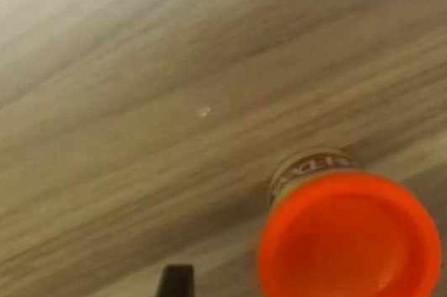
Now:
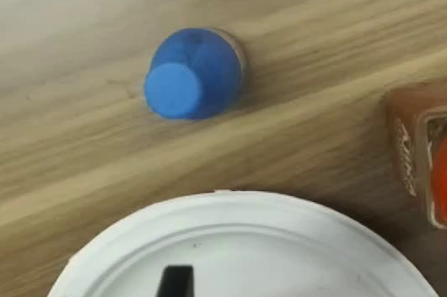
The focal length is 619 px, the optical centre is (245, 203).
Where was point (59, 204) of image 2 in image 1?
out of view
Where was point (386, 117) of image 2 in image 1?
out of view
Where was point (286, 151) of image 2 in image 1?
out of view
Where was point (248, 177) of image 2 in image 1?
out of view
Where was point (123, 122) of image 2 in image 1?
out of view
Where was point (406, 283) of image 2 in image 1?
out of view
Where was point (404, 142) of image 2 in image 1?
out of view
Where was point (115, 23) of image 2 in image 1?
out of view
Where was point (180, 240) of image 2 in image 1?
out of view
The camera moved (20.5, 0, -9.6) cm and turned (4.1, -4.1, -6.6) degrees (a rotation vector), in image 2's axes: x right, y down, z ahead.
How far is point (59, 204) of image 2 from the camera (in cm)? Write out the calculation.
Same point in image 1: out of view, so can't triangulate
Depth: about 30.6 cm
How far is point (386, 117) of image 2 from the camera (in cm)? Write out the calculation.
Same point in image 1: out of view, so can't triangulate
Depth: about 28.2 cm
